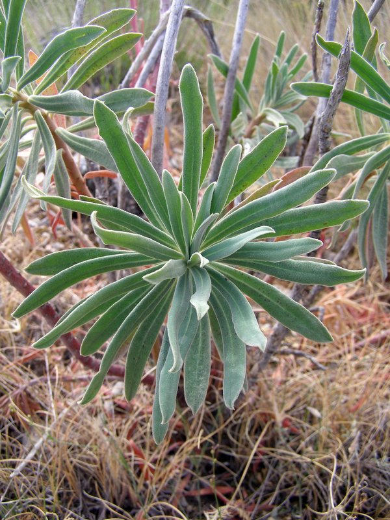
Planning a pinch grasp: is the leaf rosette near 191,260 narrower than the 40 cm finger gap? Write 1 for yes and 0 for no.
1
What's the grasp width for the green leaf near 192,134?
approx. 1 cm
How wide must the gripper open to fit around the lance-shaped leaf near 104,215?
approx. 1 cm
How far apart are the lance-shaped leaf near 104,215 and the green leaf near 192,134 in real space, point to point?
approx. 6 cm
Determine the length of the lance-shaped leaf near 104,215.
approx. 8 cm
